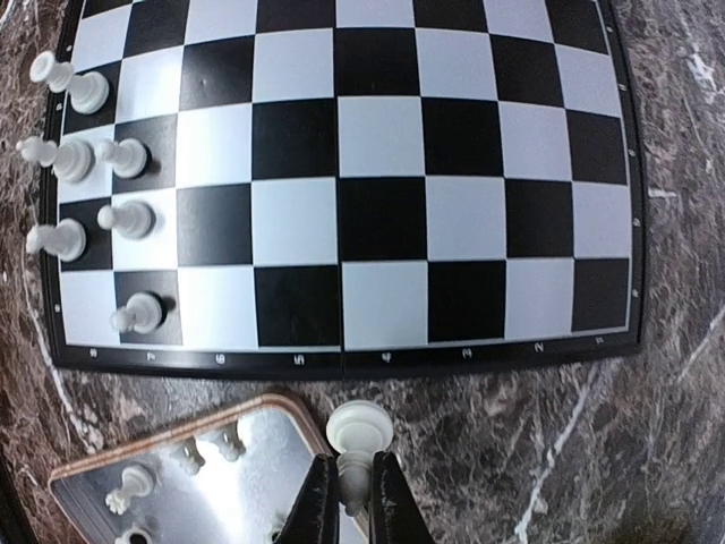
- the spot at pixel (171, 76) depth value: 136 millimetres
- depth to the spot at pixel (377, 365): 145 millimetres
- measured depth of the spot at pixel (135, 373): 145 millimetres
- more distant of the spot at pixel (59, 263) / the spot at pixel (580, 449): the spot at pixel (580, 449)
- range to the spot at pixel (245, 107): 137 millimetres
- range to the spot at pixel (409, 227): 141 millimetres
- 3D distance between the spot at pixel (409, 227) and the spot at pixel (171, 76): 116 millimetres
